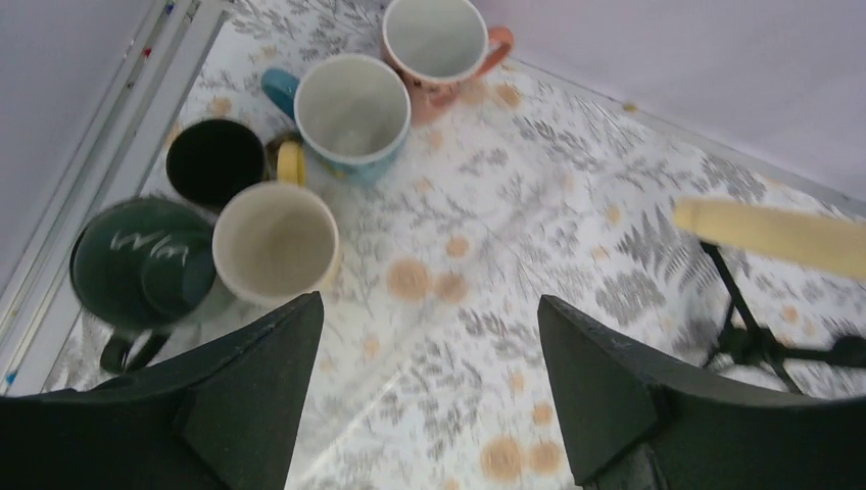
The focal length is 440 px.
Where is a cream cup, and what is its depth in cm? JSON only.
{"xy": [276, 245], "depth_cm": 33.8}
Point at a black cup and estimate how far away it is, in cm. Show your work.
Location: (214, 163)
Opposite edges: (175, 188), (254, 133)
Size in pixels = sqrt((254 - 175)^2 + (188 - 133)^2) = 96 px
Actual size: about 6.7 cm
Depth = focal length * actual size / size in pixels = 440 * 6.7 / 96 = 30.7 cm
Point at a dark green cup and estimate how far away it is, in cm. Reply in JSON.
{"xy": [138, 265], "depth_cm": 34.0}
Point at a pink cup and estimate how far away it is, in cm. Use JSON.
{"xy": [434, 41], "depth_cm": 36.7}
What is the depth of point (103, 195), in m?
0.381
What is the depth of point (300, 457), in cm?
36.6
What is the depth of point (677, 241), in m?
0.454
